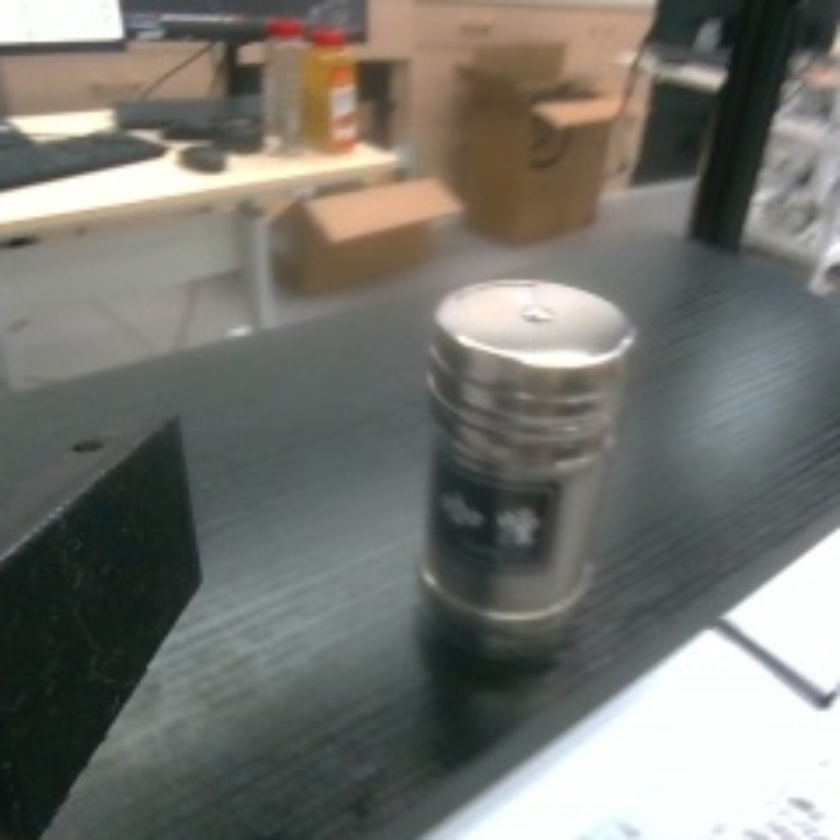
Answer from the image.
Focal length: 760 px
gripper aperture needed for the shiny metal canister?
3.6 cm
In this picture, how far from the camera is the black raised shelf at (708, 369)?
31.2 cm
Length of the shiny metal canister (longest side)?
8.6 cm
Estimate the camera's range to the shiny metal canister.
14.9 cm
